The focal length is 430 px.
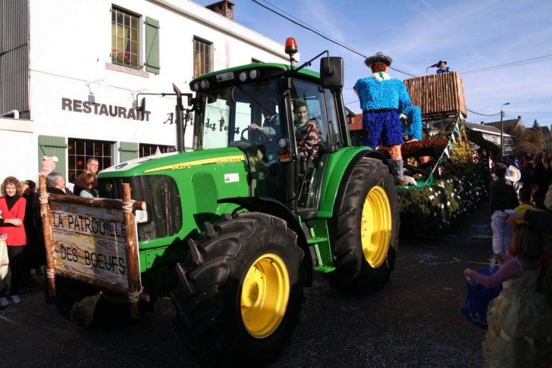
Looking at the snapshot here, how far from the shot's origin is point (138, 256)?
9.29 ft

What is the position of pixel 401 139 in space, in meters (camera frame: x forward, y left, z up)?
(7.88, -2.29, 0.81)

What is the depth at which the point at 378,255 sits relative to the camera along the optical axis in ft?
16.0

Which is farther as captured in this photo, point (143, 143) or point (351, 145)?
point (143, 143)

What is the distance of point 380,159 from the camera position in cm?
545

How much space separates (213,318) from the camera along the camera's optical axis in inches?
103

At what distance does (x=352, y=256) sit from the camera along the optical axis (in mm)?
4043

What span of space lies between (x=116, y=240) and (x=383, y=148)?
6.13 meters

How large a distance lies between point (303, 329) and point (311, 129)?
73.1 inches

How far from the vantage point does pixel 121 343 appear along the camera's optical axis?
11.7 feet

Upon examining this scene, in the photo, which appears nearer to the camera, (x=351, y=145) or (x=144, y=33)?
(x=351, y=145)

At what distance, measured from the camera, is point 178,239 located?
3.23 meters

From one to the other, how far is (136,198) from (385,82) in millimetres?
5944

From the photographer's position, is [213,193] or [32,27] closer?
[213,193]

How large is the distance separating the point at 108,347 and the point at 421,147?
25.1 ft

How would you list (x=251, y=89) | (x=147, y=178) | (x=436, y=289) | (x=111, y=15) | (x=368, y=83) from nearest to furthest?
(x=147, y=178) < (x=251, y=89) < (x=436, y=289) < (x=368, y=83) < (x=111, y=15)

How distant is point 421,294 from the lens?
4566 mm

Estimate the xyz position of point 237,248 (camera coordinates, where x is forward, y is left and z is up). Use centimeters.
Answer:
(281, 25, -42)

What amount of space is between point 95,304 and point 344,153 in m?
2.78

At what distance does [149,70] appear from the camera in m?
10.8

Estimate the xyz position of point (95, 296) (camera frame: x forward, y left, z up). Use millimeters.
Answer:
(3621, 1520, -944)

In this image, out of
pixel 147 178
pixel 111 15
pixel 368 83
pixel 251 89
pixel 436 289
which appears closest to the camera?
pixel 147 178

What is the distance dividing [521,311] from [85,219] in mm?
2933
